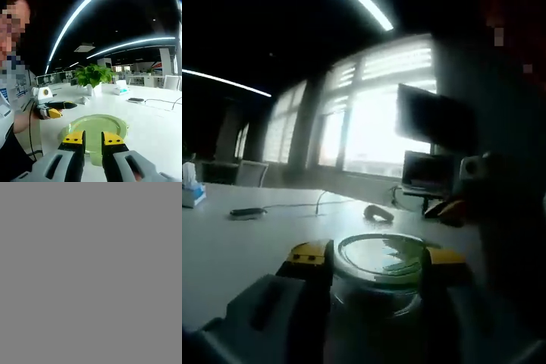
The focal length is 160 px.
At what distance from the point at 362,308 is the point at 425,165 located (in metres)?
0.986

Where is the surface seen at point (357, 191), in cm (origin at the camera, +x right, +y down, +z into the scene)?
(-7.7, 9.2, 171.6)

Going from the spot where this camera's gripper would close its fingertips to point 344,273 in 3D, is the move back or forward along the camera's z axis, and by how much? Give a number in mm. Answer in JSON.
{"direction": "forward", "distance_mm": 21}

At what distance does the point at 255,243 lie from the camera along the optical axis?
0.886ft

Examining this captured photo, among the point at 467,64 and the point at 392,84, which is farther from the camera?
the point at 392,84

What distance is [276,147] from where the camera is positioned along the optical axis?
3104 mm

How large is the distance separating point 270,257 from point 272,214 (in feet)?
0.923

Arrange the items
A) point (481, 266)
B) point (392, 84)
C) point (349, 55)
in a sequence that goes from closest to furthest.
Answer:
point (481, 266)
point (392, 84)
point (349, 55)

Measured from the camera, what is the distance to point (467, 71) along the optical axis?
99.2 cm

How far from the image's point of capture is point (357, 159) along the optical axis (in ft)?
5.971

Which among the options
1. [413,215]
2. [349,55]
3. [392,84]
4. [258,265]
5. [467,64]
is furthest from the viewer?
[349,55]

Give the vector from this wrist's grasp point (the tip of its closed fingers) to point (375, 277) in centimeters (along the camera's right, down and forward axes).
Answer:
(0.5, 5.1, 1.5)

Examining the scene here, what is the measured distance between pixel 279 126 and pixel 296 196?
3037 millimetres

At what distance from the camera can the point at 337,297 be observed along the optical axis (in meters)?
0.181

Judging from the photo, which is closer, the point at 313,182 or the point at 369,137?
the point at 369,137

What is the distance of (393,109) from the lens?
5.202 feet

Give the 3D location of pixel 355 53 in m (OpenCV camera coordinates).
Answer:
(-0.177, -2.027, 1.951)

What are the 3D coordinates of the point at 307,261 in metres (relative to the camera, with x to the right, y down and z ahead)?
(-0.032, 0.044, 0.078)

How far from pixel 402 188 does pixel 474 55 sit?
4.970 ft

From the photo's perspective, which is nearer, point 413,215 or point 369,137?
point 413,215

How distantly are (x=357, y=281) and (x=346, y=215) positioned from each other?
0.528 metres

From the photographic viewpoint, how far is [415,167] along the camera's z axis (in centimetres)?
102.3

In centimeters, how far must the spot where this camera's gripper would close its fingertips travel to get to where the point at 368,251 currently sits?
10.6

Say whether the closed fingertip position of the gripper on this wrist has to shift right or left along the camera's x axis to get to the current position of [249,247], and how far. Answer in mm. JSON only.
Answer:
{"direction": "left", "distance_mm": 237}

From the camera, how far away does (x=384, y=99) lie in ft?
5.421

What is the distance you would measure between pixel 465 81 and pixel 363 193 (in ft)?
4.921

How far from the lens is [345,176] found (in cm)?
183.5
